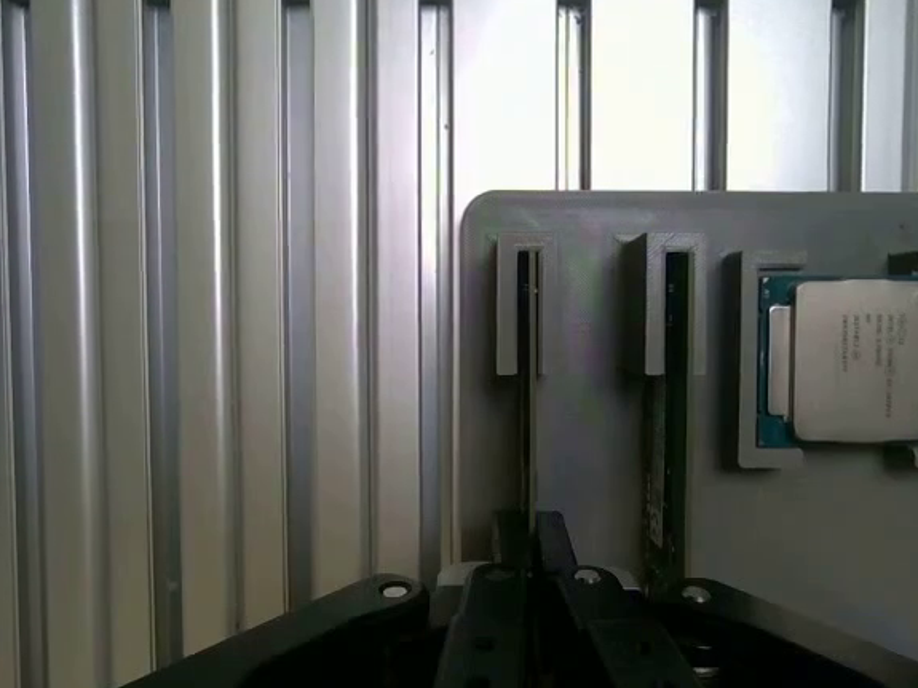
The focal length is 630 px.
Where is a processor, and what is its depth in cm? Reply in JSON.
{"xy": [848, 359], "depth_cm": 16.1}
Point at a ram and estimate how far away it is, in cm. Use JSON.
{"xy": [527, 380], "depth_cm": 15.6}
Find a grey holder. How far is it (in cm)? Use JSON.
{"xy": [586, 444], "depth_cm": 17.5}
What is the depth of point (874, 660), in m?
0.083
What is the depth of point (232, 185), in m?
0.183
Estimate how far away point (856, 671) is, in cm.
8.1
